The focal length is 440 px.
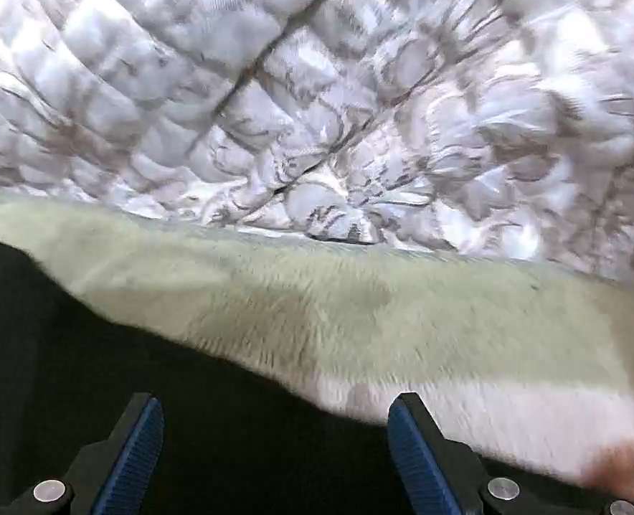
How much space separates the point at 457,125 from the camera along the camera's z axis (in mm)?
173

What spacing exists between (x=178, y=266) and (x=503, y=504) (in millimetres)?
153

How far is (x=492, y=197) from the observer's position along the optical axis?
19.2 centimetres

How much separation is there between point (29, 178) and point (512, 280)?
26.7 cm

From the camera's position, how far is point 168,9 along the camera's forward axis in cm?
14.7

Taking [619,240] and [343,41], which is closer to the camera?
[343,41]

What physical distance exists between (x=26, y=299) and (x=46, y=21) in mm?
135

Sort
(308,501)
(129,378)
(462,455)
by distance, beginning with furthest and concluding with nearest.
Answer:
(129,378)
(308,501)
(462,455)

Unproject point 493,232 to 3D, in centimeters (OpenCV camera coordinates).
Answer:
(8.4, -1.3, 19.9)

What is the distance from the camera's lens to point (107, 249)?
0.599ft

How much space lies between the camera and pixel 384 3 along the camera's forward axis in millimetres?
147

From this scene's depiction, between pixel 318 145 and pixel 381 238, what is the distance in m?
0.051

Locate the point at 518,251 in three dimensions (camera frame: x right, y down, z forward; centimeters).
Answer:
(9.7, -0.4, 19.6)

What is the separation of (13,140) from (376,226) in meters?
0.211

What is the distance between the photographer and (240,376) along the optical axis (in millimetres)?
144

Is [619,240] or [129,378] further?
[619,240]

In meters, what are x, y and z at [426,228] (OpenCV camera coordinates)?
(0.051, -0.014, 0.201)

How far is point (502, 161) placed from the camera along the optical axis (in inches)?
7.03

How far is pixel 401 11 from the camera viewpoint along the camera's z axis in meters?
0.148

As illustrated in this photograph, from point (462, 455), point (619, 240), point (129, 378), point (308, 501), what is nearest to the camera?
point (462, 455)

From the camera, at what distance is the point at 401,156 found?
0.187m

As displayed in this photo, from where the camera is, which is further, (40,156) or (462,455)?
(40,156)

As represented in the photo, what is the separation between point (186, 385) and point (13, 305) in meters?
0.087
